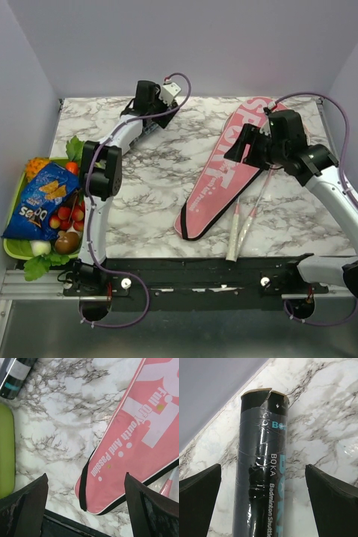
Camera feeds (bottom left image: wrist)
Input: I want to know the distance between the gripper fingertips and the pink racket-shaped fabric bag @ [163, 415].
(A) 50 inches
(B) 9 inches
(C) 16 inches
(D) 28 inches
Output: B
